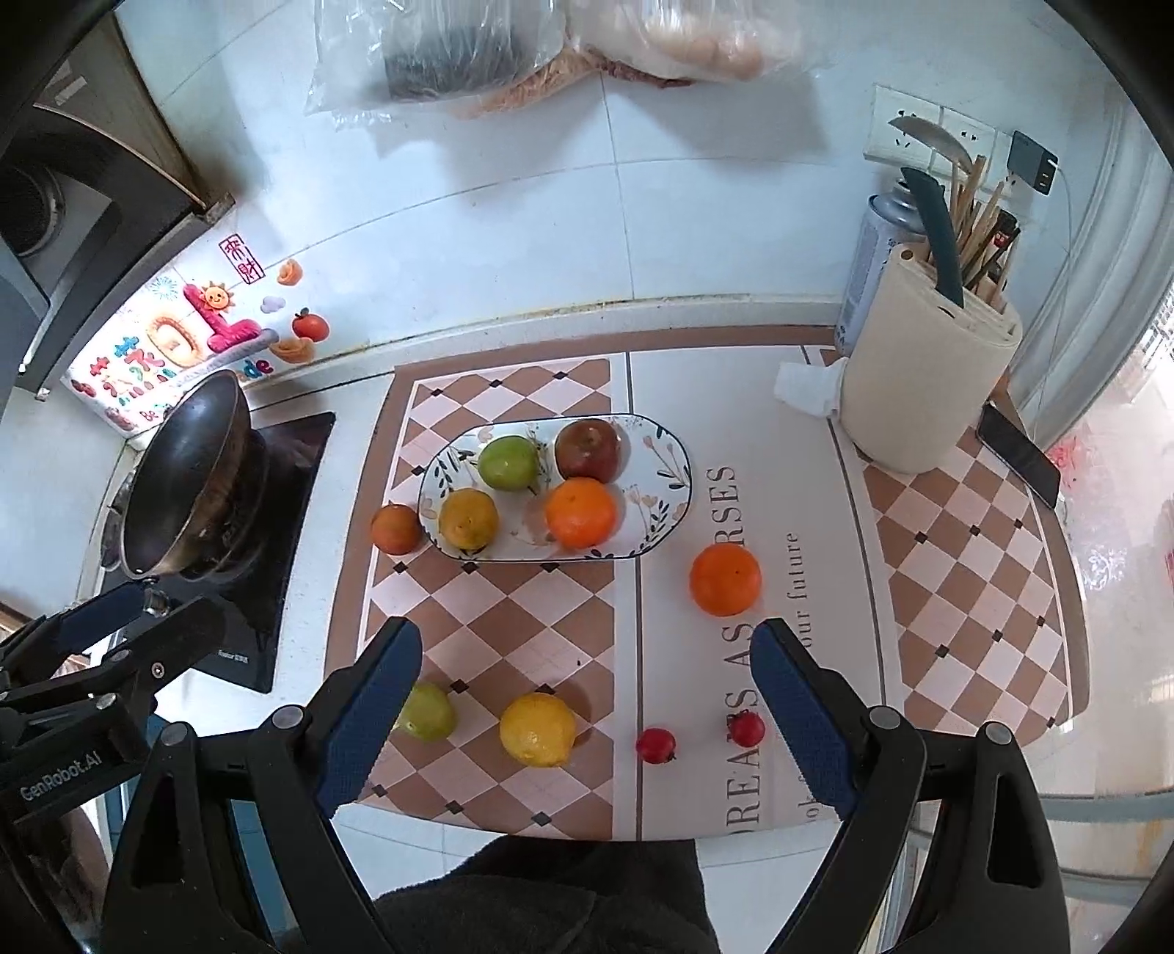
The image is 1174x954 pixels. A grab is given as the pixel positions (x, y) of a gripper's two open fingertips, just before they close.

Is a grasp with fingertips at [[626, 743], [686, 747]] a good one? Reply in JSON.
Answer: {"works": true}

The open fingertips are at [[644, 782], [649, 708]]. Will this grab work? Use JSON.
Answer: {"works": true}

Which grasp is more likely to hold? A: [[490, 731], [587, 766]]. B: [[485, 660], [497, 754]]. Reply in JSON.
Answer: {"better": "A", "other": "slips"}

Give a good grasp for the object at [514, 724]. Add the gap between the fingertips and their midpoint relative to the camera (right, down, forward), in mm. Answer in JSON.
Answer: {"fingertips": [[536, 682], [549, 777]], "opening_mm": 84, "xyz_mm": [-34, 191, 338]}

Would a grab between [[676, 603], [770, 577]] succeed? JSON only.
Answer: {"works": true}

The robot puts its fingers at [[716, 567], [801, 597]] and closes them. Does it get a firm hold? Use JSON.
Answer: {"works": false, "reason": "finger_hits_object"}

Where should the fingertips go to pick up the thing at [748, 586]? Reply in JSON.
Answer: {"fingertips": [[681, 566], [765, 603]]}

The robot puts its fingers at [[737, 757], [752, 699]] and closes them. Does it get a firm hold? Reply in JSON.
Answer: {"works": true}

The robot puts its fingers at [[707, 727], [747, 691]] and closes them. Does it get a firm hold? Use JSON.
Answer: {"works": false, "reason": "slips"}

